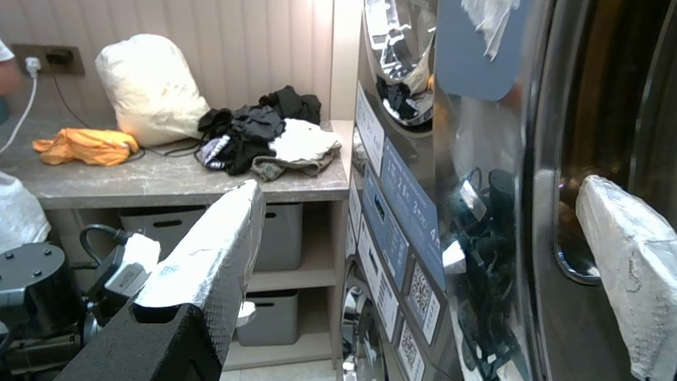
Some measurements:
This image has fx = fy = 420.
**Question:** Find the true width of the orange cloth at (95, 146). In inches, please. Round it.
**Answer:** My estimate is 4 inches.

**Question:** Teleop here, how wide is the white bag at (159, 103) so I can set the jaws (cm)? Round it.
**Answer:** 24 centimetres

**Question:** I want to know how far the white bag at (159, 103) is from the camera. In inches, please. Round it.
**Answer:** That's 49 inches.

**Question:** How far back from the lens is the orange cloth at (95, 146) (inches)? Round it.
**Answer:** 46 inches.

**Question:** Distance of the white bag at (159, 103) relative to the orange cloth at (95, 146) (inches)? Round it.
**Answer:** Estimated: 8 inches.

